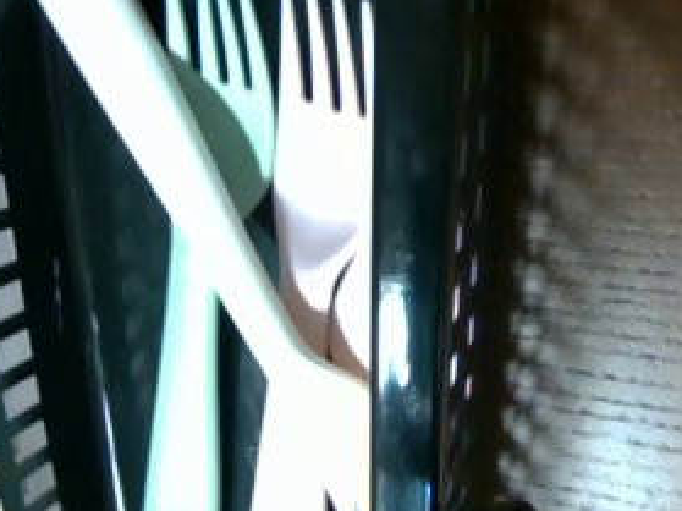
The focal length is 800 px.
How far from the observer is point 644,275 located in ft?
0.497

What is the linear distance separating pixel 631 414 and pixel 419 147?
0.296ft

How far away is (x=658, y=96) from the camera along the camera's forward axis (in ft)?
0.457

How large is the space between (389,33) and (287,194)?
7.0cm

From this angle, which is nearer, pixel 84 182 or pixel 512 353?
pixel 512 353

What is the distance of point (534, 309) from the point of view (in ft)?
0.537

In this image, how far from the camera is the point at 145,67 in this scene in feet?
0.556

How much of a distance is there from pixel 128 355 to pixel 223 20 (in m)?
0.087

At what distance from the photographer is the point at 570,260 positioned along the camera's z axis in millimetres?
157

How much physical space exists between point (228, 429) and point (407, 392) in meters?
0.099

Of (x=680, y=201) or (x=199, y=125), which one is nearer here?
(x=680, y=201)

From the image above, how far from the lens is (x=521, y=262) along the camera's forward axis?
16.2 cm

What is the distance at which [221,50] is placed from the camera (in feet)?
0.546

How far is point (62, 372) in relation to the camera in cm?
20.4

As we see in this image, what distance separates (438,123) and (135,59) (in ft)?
0.281

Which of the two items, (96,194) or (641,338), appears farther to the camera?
(96,194)

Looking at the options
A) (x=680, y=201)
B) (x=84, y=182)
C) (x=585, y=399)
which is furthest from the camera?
(x=84, y=182)

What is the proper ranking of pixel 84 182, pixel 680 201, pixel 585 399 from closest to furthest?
1. pixel 680 201
2. pixel 585 399
3. pixel 84 182

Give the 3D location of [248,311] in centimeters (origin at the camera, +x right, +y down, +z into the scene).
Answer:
(-1.9, 1.2, 17.8)

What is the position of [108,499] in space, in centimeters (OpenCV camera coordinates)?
(-6.0, 6.5, 22.4)

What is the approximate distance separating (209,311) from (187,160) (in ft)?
0.121

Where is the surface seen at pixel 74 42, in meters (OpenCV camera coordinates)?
(-0.052, -0.043, 0.172)

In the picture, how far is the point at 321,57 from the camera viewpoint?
0.158 meters
